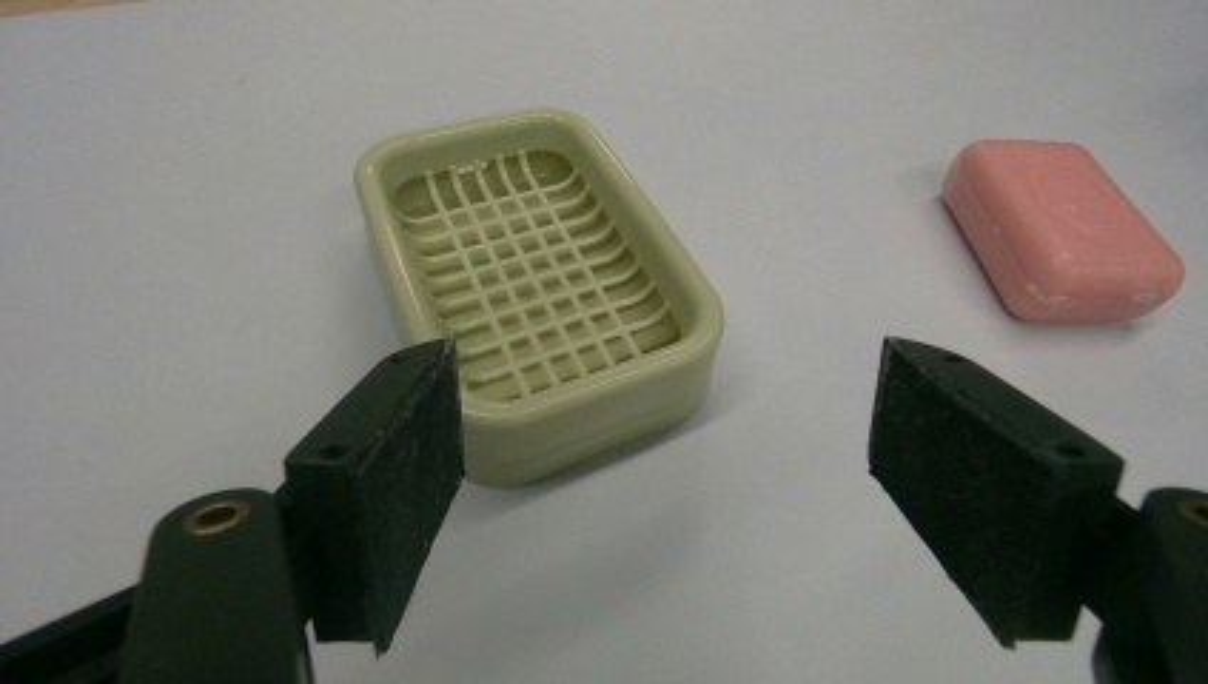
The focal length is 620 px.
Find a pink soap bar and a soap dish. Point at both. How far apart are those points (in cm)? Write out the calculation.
Pink soap bar: at (1081, 263), depth: about 20.5 cm
Soap dish: at (539, 269), depth: about 20.5 cm
Offset in the image plane: about 18.1 cm
Depth offset = 20.5 - 20.5 = 0.0 cm
Total distance = sqrt(offset in the image plane^2 + depth offset^2) = sqrt(18.1^2 + 0.0^2) = 18.1 cm
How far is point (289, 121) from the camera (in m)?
0.260
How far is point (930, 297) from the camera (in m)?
0.226
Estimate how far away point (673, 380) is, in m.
0.168
